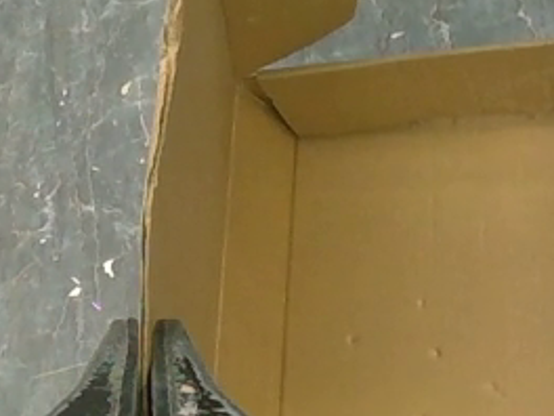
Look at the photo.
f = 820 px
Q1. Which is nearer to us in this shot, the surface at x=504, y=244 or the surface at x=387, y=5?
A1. the surface at x=504, y=244

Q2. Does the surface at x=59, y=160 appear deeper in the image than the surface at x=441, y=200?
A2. yes

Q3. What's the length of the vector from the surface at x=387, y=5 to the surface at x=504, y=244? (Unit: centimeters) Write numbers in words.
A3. fifteen centimetres

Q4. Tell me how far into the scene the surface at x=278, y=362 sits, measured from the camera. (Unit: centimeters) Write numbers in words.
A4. thirty-nine centimetres

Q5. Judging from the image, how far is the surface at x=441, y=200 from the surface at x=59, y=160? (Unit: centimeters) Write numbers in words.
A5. twenty-three centimetres

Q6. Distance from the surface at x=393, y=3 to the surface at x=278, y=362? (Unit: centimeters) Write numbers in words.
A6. twenty centimetres

